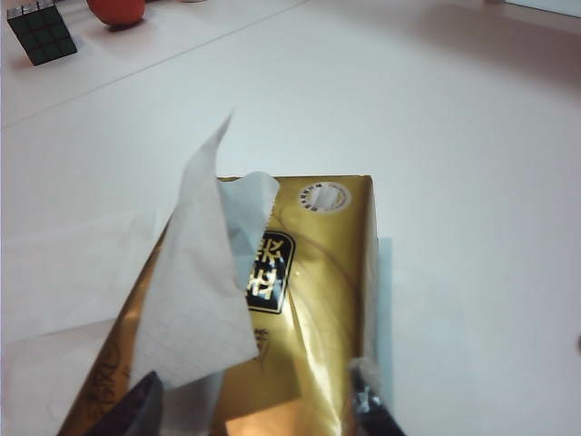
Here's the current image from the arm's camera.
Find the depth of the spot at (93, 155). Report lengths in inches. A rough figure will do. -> 14 inches
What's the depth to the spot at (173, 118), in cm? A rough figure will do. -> 38 centimetres
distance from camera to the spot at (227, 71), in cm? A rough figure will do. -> 44 centimetres
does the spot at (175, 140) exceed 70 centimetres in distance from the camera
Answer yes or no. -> no
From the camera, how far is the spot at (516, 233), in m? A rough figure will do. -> 0.23 metres
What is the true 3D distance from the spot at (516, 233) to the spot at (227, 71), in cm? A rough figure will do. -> 33 centimetres
